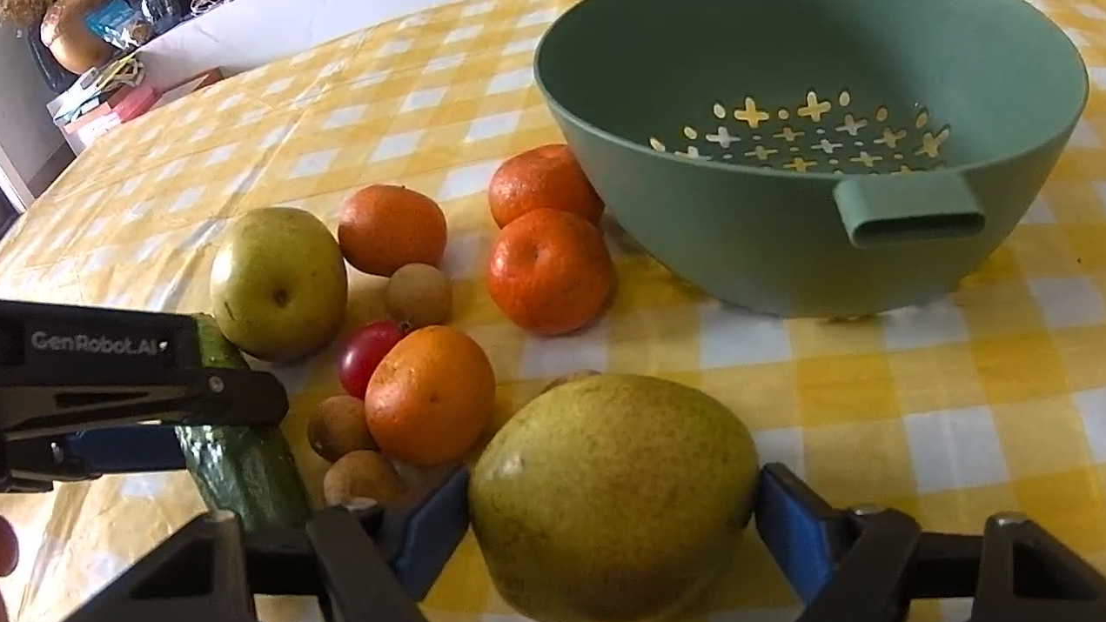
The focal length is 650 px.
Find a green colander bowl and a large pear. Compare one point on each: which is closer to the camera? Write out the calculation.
Green colander bowl: pixel (797, 250), depth ~ 16.7 cm
Large pear: pixel (613, 502), depth ~ 11.4 cm
Depths: 11.4 < 16.7
Answer: large pear
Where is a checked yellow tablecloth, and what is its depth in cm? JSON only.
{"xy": [1101, 415], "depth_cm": 16.9}
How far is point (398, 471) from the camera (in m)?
0.20
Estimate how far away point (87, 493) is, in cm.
22.7
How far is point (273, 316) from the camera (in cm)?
22.5
